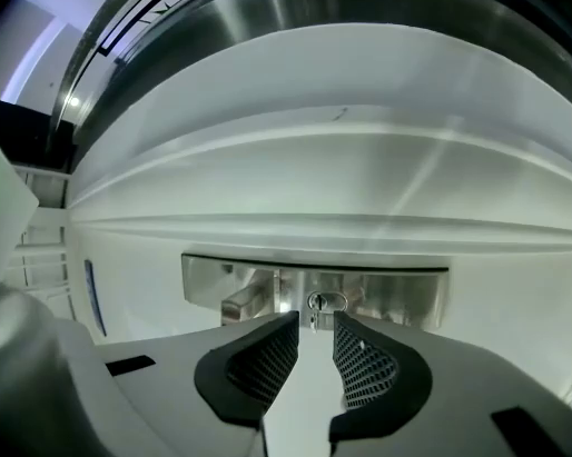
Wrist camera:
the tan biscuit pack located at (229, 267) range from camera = not found
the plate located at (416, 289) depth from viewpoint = 129 millimetres
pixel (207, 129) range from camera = 164 millimetres
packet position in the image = no packet visible
